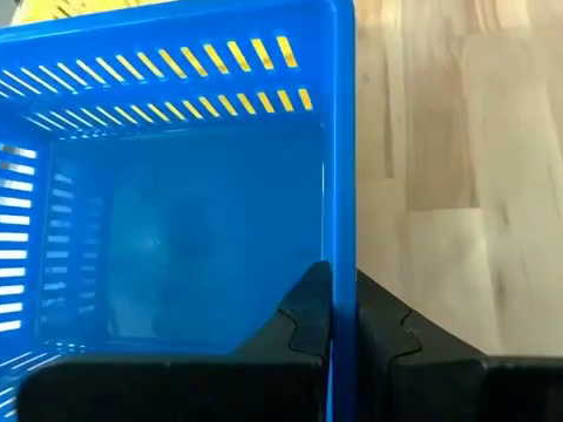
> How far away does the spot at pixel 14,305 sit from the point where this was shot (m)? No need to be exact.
0.22 m
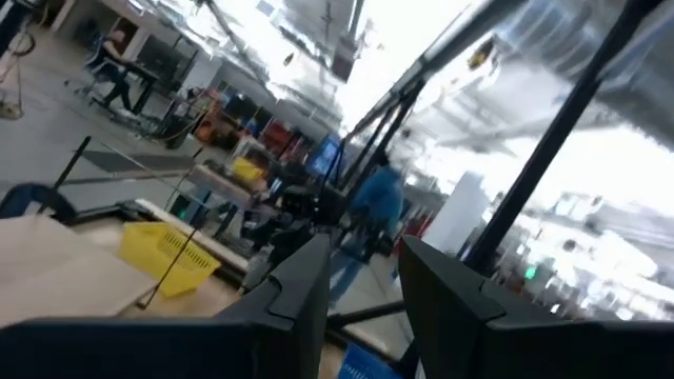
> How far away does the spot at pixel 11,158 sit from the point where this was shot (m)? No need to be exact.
2.27 m
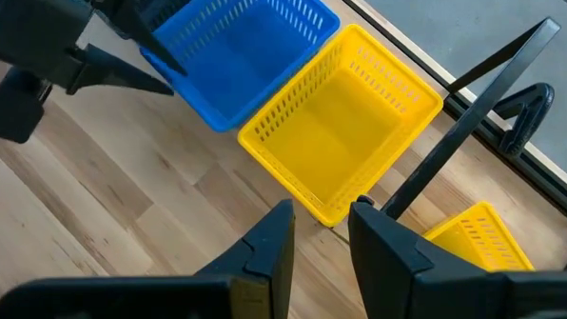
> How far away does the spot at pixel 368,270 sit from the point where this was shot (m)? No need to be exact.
0.08 m
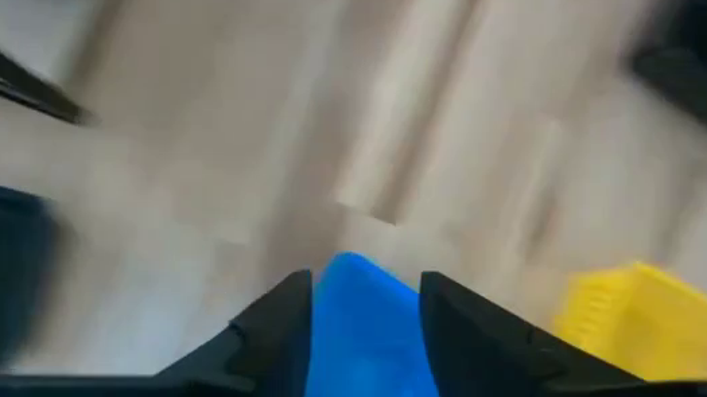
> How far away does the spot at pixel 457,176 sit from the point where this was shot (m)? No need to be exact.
0.30 m
